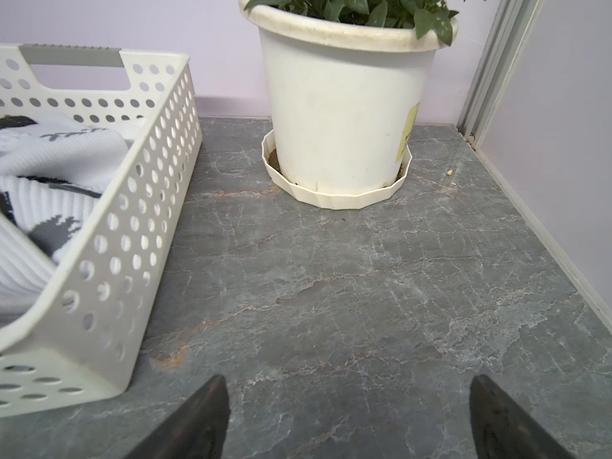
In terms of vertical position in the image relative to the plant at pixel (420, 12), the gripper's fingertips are further down.
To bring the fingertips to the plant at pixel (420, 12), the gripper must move 0.044 m to the right, 0.126 m up and 0.149 m forward.
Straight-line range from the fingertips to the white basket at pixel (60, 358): 0.122 m.
